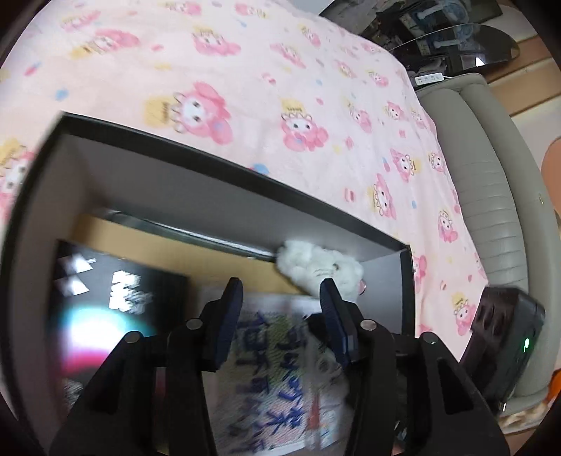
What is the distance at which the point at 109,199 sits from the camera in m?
0.116

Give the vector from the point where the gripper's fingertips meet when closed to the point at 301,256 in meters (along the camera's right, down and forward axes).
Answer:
(0.019, -0.011, 0.047)

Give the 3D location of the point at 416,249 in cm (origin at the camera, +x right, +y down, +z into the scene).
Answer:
(27.8, 4.4, 37.1)

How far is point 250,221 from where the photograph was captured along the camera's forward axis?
150mm

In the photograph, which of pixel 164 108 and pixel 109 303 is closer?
pixel 109 303

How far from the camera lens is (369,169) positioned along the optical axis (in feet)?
1.146

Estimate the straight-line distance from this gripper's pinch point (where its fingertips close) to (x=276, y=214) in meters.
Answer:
0.045

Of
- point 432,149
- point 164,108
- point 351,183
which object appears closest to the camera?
point 164,108

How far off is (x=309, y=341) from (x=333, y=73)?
1.763 ft

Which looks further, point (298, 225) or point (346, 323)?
point (298, 225)

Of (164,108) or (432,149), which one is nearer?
(164,108)

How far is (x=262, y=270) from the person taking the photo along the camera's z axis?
188 millimetres

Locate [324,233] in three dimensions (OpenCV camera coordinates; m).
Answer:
(0.036, 0.004, 0.165)

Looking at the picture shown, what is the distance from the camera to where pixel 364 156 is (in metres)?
0.353

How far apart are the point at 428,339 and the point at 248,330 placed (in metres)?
0.125

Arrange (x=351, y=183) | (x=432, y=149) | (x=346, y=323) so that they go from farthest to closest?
(x=432, y=149) → (x=351, y=183) → (x=346, y=323)

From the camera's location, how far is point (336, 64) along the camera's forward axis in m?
0.444

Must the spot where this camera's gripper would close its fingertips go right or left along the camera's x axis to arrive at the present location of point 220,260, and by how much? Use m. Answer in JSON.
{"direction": "left", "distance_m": 0.047}

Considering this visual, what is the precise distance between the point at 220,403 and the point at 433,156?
27.80 inches

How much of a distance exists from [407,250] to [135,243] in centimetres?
24.6

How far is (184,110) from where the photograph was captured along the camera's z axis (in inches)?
7.30

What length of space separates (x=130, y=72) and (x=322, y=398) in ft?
1.294

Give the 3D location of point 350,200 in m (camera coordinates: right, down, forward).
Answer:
(0.104, -0.040, 0.300)

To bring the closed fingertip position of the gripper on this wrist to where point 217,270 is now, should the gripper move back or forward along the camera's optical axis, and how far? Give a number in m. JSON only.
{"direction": "forward", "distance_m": 0.033}

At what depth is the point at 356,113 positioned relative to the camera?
1.299 ft

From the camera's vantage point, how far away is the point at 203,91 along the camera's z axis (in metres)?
0.202

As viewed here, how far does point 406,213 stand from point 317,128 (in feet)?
0.828
